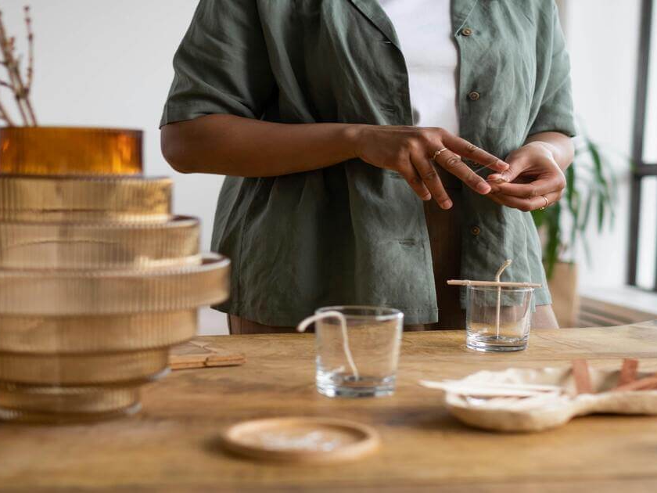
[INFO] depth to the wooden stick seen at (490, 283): 5.1 feet
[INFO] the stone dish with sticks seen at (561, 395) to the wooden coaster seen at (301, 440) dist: 0.9 feet
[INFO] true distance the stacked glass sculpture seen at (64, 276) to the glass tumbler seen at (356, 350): 1.0 feet
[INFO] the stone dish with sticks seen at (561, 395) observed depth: 4.1 feet
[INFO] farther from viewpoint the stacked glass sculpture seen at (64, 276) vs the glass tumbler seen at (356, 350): The glass tumbler
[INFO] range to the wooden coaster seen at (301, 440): 3.7 feet
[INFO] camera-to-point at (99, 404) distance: 3.8 feet
